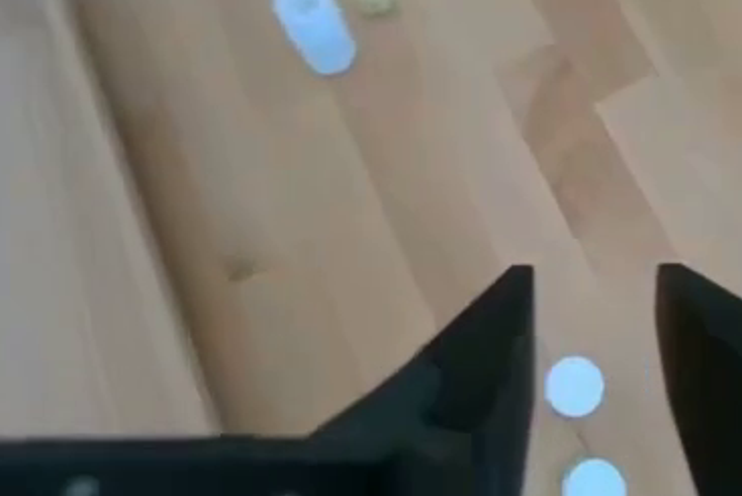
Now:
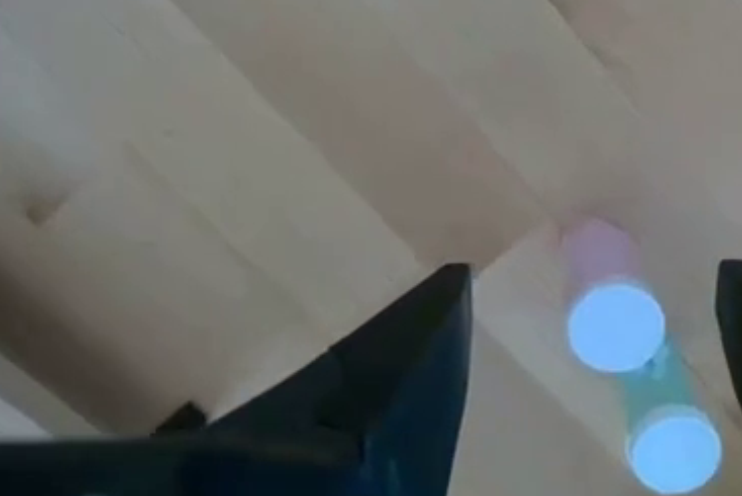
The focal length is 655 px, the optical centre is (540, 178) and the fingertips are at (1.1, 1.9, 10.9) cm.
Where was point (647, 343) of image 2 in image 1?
[592, 399]
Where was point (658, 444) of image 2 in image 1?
[585, 480]
